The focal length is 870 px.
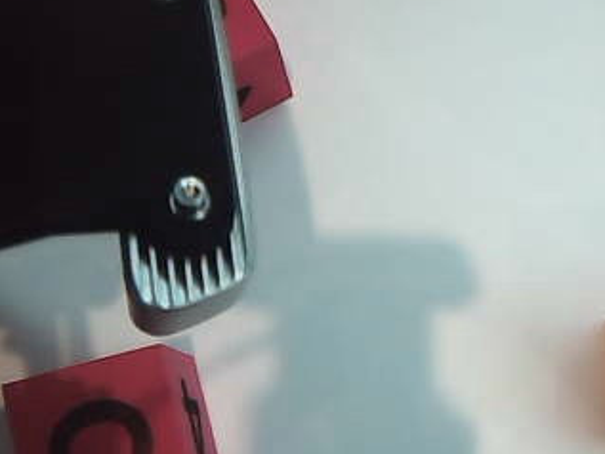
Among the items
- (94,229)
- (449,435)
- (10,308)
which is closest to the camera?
(94,229)

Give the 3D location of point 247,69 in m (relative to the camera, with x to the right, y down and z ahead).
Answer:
(-0.019, -0.055, 0.320)

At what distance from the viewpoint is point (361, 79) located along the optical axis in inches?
14.07

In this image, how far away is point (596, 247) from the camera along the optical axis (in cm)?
33.2

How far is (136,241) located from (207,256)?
0.043 feet

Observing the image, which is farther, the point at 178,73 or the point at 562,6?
the point at 562,6

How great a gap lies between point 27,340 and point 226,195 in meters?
0.213

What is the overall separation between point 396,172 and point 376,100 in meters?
0.031

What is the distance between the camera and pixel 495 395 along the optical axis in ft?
1.058

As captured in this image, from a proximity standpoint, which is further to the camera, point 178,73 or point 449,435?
point 449,435

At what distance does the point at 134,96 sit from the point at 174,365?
155 mm

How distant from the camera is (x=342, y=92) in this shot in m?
0.357

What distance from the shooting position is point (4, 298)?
349mm

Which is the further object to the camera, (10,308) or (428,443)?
(10,308)

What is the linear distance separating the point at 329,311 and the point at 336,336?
10 mm

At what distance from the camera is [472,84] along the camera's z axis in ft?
1.157

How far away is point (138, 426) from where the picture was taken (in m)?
0.283

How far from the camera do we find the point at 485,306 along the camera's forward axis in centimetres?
33.1

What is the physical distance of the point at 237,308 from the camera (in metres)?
0.340

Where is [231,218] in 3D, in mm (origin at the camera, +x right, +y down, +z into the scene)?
(-12, -1, 155)

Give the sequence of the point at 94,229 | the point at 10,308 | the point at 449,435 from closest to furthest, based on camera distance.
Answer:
1. the point at 94,229
2. the point at 449,435
3. the point at 10,308

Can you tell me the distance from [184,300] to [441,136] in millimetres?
207

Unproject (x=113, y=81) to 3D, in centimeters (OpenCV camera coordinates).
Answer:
(-3.2, -2.5, 16.1)
